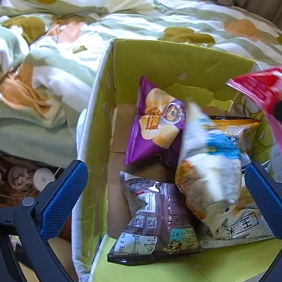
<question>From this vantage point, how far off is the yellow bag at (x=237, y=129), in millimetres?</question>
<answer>238 mm.</answer>
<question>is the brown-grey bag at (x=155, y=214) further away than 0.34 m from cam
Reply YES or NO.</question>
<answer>NO.</answer>
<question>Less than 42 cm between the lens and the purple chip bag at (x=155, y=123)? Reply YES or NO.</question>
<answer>YES.</answer>
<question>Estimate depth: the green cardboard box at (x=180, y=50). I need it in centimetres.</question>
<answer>25.7 cm.</answer>
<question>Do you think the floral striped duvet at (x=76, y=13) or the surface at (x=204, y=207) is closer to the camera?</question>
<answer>The surface at (x=204, y=207).</answer>
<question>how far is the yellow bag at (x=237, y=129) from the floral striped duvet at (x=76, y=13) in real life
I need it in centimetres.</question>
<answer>90.1 cm.</answer>
